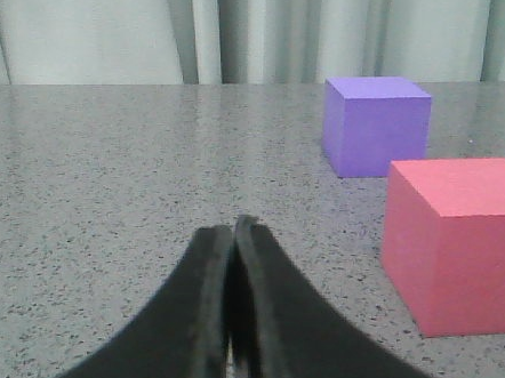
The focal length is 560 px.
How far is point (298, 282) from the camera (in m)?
0.092
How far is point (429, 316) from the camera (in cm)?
24.3
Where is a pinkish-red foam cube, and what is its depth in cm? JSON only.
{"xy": [479, 242], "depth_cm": 23.1}
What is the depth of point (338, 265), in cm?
29.8
